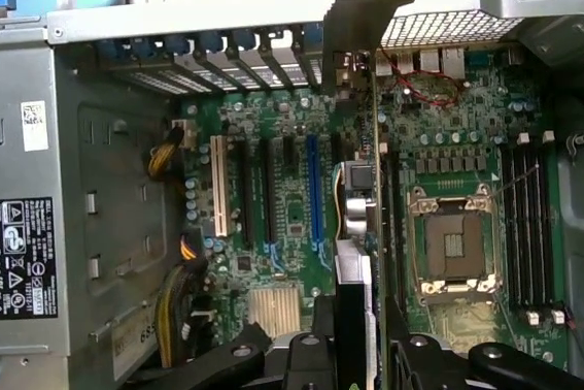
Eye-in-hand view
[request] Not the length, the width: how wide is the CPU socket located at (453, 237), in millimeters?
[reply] roughly 75 mm
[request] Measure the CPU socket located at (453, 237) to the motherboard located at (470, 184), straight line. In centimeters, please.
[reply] roughly 5 cm
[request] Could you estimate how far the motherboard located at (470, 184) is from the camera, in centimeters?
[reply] roughly 35 cm
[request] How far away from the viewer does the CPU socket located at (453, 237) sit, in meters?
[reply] roughly 0.34 m
